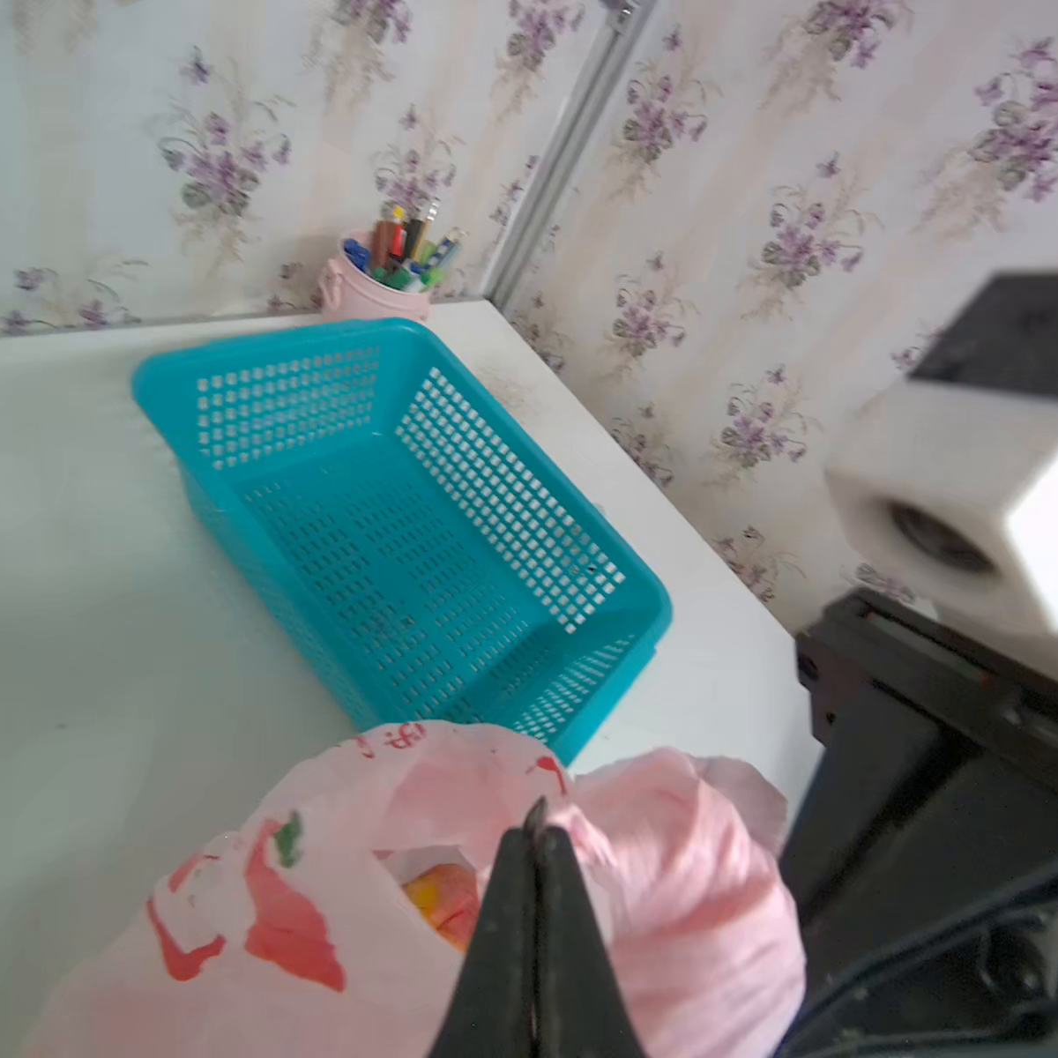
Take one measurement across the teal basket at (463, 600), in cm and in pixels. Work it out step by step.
Actual span ~ 35.5 cm
Edge pixels: (232, 339), (587, 741)
Span in pixels = sqrt((587 - 232)**2 + (741 - 339)**2) = 536 px
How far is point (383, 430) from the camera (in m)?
0.579
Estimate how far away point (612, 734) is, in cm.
51.3
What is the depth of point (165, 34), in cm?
42.7
